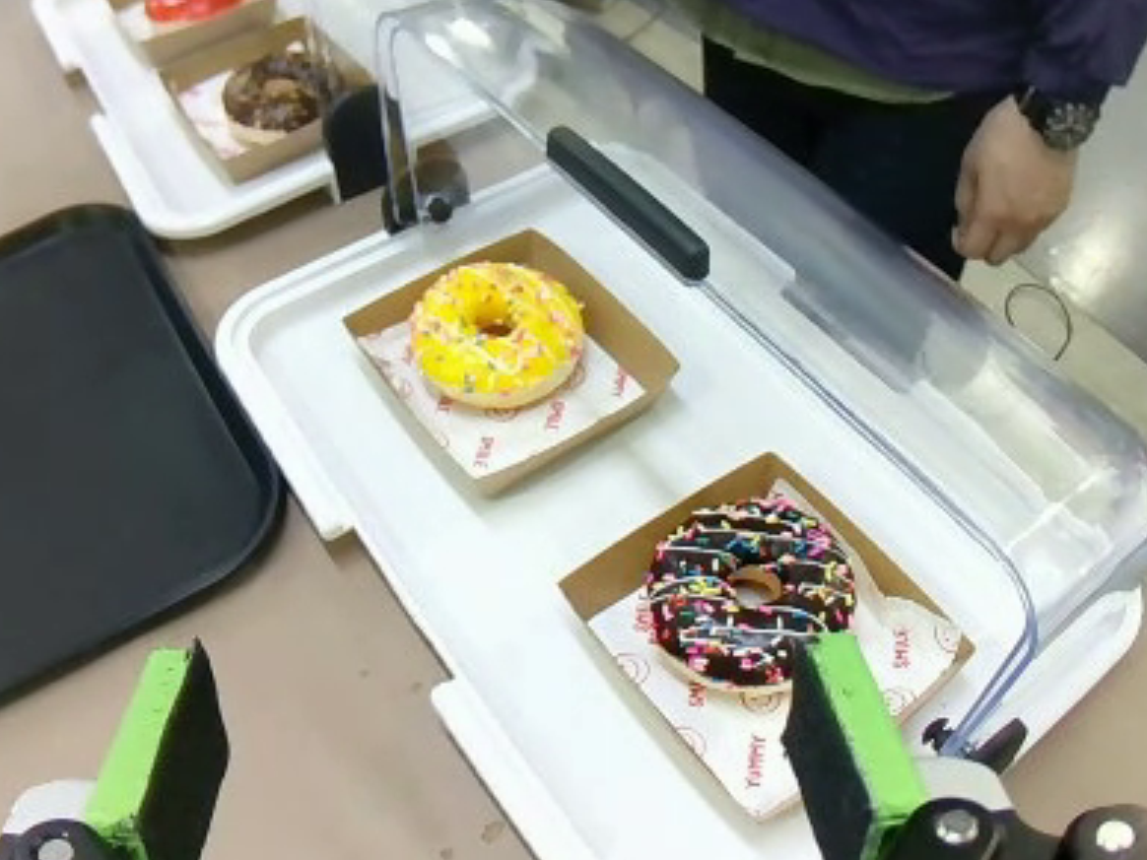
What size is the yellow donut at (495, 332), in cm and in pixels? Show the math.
Real size ≈ 9.3 cm
Edges: (412, 335), (583, 335)
Apparent size = 583 − 412 = 171 px
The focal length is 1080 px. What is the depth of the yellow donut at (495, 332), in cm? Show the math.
Distance from the camera = focal length × real size ÷ apparent size = 1080 × 9.3 ÷ 171 = 58.7 cm
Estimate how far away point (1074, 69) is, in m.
0.544
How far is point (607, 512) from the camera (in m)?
0.525
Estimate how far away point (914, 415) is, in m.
0.420
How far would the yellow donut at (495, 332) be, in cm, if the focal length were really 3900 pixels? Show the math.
Distance from the camera = focal length × real size ÷ apparent size = 3900 × 9.3 ÷ 171 = 212.1 cm
